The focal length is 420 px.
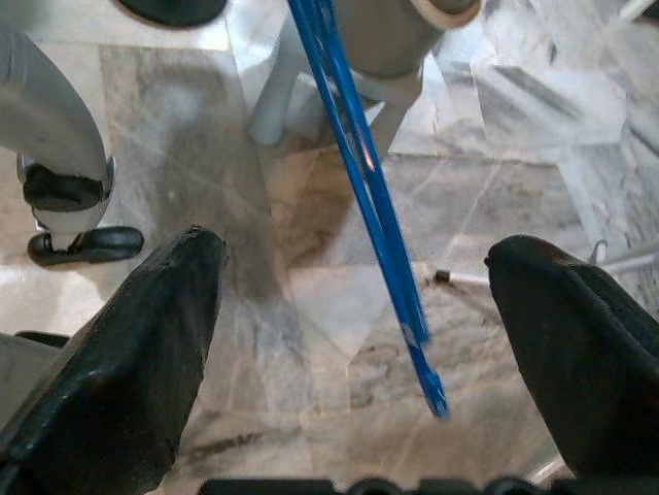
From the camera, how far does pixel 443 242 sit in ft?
3.42

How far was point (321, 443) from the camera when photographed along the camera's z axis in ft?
2.67

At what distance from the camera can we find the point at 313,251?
0.93 metres

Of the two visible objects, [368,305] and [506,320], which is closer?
[506,320]

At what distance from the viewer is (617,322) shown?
0.07 meters

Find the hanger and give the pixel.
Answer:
[372,207]

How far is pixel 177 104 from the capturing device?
937mm

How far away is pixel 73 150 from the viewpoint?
1.406 ft

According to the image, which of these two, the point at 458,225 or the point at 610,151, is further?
the point at 610,151

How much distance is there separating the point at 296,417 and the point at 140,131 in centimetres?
67.5

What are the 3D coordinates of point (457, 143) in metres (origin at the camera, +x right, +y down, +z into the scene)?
(0.359, -0.280, 1.169)

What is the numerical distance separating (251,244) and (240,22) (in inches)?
23.89

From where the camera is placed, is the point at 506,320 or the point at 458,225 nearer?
the point at 506,320

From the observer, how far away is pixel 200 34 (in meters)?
1.02

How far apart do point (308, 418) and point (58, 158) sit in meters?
0.63

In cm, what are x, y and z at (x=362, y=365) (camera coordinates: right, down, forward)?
(7.0, 25.7, 88.0)

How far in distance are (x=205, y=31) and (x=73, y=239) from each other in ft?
2.02

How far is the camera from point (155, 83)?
0.94 metres
